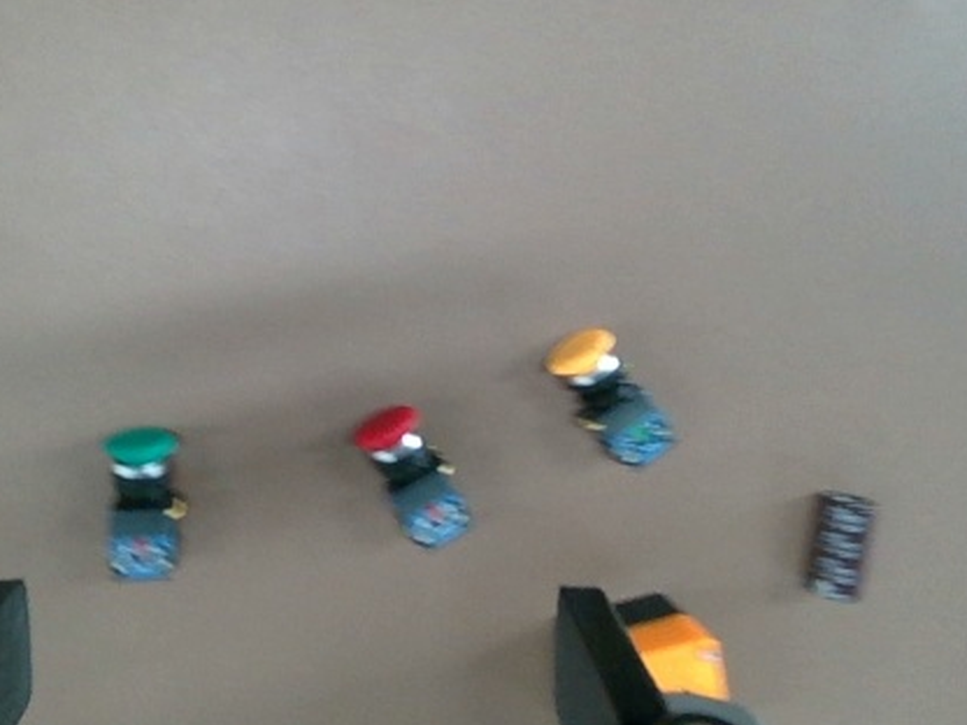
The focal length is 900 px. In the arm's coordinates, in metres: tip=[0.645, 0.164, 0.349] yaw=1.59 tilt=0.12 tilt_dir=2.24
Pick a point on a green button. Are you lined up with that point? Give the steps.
Green button: at (147, 442)
Going straight down, the gripper lands at: (278, 359)
Error right in the image ~ -0.073 m
Error up in the image ~ -0.043 m
Image right, in the arm's axes = (cos(yaw), sin(yaw)) = (cos(1.59), sin(1.59)) = (-0.019, 1.000)
Image up, in the arm's axes = (-sin(yaw), cos(yaw)) = (-1.000, -0.019)
Move = error right * image right + error up * image up = -0.073 * (-0.019, 1.000) + (-0.043) * (-1.000, -0.019) = (0.044, -0.072) m
Goal = tip + move = (0.645, 0.164) + (0.044, -0.072) = (0.689, 0.092) m
Distance to move = sqrt(0.044**2 + (-0.072)**2) = 0.084 m
Lined up (within 0.02 m)? 0.084 >= 0.02, so no
